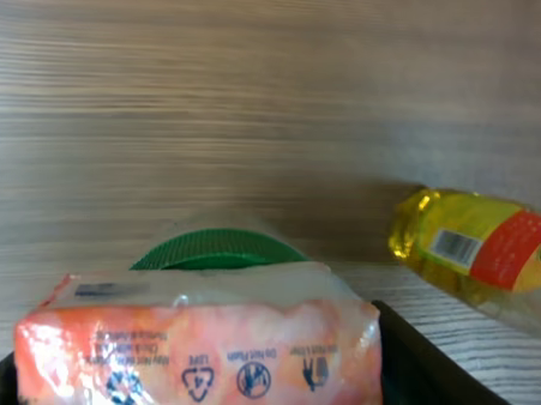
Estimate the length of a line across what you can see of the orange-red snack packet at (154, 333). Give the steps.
True size ~ 5.9 cm
Endpoints: (16, 333), (378, 333)
Size in pixels = 378 - 16 = 362 px
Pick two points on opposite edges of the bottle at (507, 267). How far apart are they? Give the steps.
True size ~ 5.9 cm
Endpoints: (493, 316), (525, 206)
Size in pixels = sqrt((525 - 493)**2 + (316 - 206)**2) = 115 px
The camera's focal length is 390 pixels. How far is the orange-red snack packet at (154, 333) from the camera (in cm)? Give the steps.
Distance = focal length * true size / size in pixels = 390 * 5.9 / 362 = 6.4 cm
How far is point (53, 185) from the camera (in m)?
0.23
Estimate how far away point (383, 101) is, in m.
0.26
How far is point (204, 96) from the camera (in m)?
0.24
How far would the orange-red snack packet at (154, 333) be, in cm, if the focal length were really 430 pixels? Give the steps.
Distance = focal length * true size / size in pixels = 430 * 5.9 / 362 = 7.0 cm
